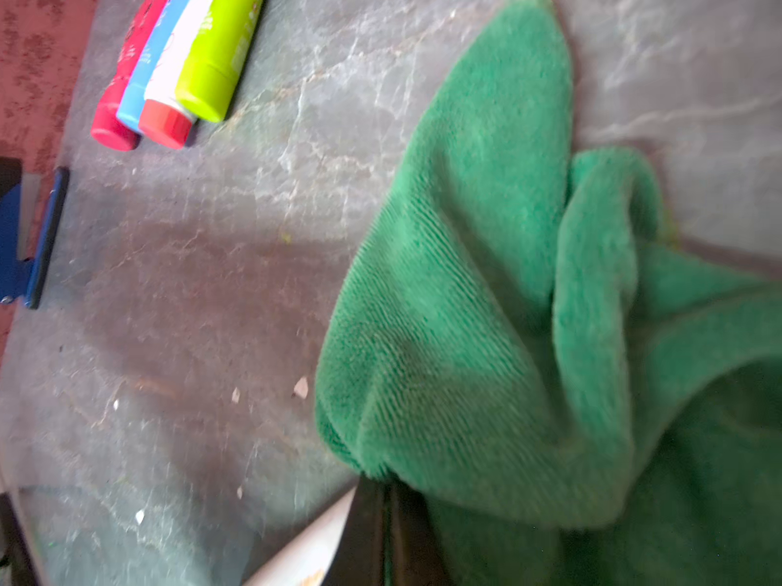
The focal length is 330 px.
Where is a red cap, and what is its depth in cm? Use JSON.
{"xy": [164, 123], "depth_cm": 21.9}
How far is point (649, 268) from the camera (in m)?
0.084
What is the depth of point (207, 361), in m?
0.193
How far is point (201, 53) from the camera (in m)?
0.197
